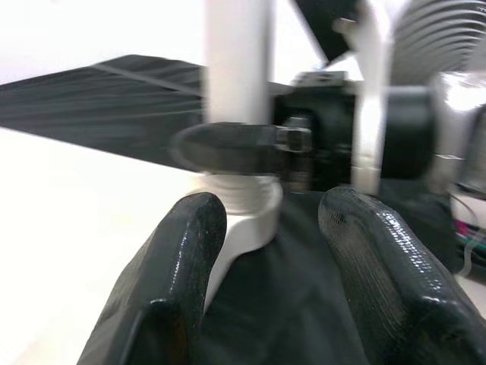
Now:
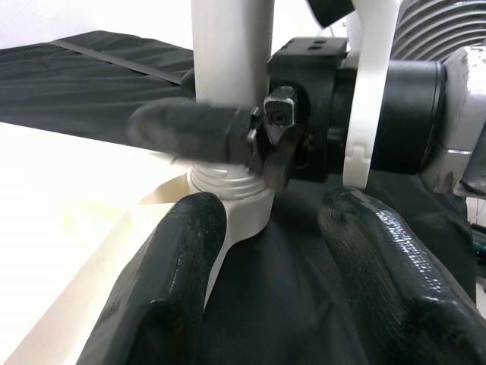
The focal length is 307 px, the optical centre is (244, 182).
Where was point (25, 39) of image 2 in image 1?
[70, 64]
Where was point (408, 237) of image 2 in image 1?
on the gripper
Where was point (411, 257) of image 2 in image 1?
on the gripper
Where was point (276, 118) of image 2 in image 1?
moved
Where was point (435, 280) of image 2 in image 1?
on the gripper
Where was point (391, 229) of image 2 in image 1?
on the gripper
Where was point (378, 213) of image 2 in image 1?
on the gripper
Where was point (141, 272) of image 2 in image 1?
on the gripper
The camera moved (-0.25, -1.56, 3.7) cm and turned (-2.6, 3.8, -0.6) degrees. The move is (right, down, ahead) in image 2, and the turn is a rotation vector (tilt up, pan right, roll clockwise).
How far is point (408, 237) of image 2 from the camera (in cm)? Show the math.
Same point in image 1: it moves with the camera, so can't triangulate
Depth by eye ≈ 6.4 cm
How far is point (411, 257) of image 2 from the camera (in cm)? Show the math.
Same point in image 1: it moves with the camera, so can't triangulate
Depth by eye ≈ 6.0 cm
